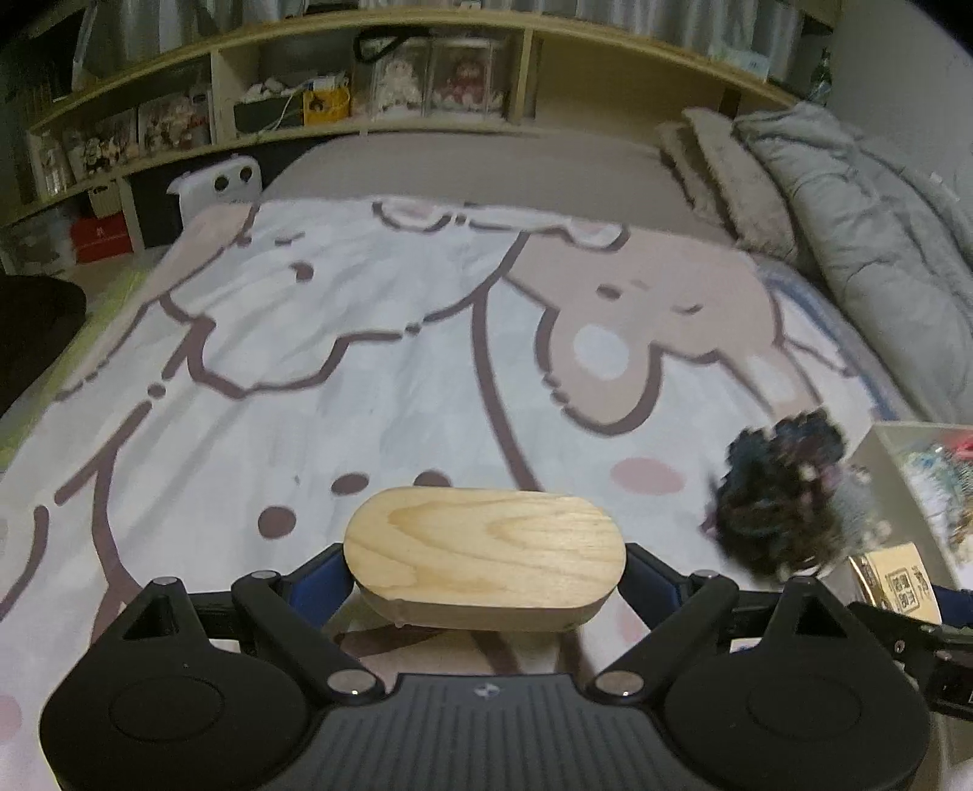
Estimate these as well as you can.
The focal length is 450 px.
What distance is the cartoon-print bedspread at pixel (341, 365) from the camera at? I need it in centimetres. Relative to the camera, the cartoon-print bedspread at pixel (341, 365) sits at a depth of 28.6cm.
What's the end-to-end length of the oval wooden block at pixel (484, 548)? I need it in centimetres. Taking its longest dimension, the oval wooden block at pixel (484, 548) measures about 8.3cm.
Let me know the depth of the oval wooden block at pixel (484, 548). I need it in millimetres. Looking through the camera, the oval wooden block at pixel (484, 548) is about 131mm away.
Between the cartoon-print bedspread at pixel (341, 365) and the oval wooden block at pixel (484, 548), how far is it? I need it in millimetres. A string stretched from the oval wooden block at pixel (484, 548) to the cartoon-print bedspread at pixel (341, 365) would measure 199mm.
